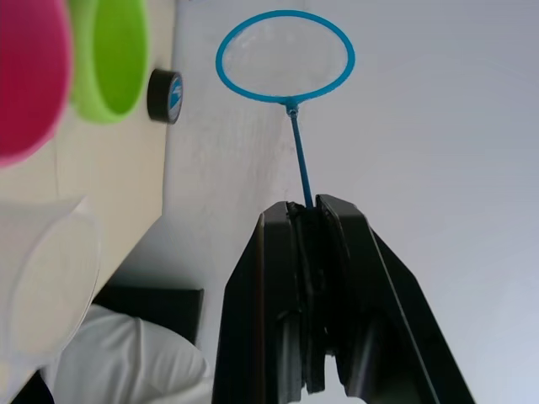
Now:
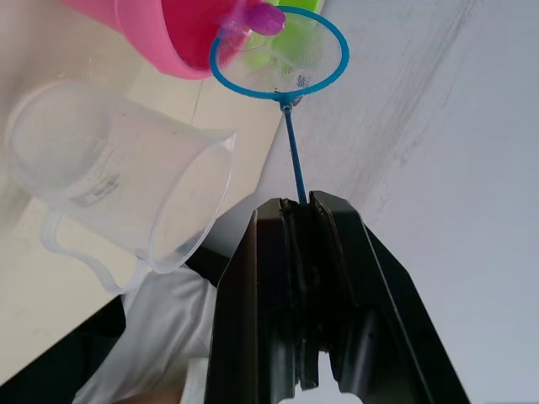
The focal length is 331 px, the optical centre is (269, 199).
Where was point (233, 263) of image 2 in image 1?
on the gripper
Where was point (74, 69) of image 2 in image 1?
out of view
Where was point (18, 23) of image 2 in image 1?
out of view
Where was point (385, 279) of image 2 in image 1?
on the gripper
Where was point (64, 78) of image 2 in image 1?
out of view
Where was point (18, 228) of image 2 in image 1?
out of view
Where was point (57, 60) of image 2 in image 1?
out of view
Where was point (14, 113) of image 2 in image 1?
out of view
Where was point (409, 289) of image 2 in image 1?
on the gripper
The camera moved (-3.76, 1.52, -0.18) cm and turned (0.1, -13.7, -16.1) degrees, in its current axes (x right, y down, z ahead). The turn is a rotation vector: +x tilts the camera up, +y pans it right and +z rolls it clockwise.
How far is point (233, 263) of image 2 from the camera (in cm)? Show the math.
Match in image 1: it moves with the camera, so can't triangulate
Depth ≈ 6.7 cm
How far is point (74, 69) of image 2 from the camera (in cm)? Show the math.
Match in image 1: out of view, so can't triangulate
Depth ≈ 21.8 cm
